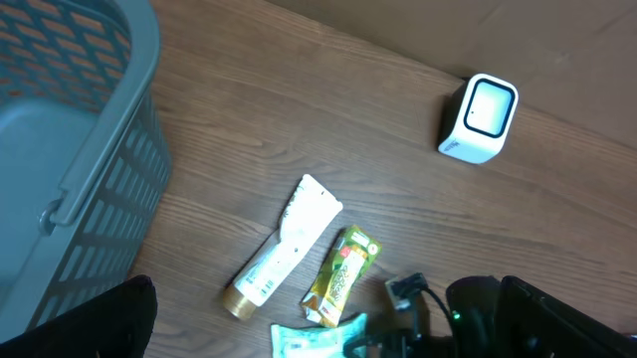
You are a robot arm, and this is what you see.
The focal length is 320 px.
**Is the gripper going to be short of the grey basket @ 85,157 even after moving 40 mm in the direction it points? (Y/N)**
Y.

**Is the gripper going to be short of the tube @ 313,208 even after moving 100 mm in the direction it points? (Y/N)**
Y.

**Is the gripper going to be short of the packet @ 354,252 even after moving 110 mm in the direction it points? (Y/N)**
Y.

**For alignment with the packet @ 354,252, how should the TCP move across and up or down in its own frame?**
Move the gripper 0.047 m right and 0.210 m down.

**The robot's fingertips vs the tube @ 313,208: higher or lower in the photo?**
The robot's fingertips are lower in the photo.

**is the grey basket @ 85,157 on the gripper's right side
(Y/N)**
N.

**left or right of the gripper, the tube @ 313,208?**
The tube @ 313,208? left.

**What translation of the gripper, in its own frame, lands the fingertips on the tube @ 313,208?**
The fingertips will meet the tube @ 313,208 after a gripper-frame move of 0.011 m left, 0.168 m down and 0.329 m forward.

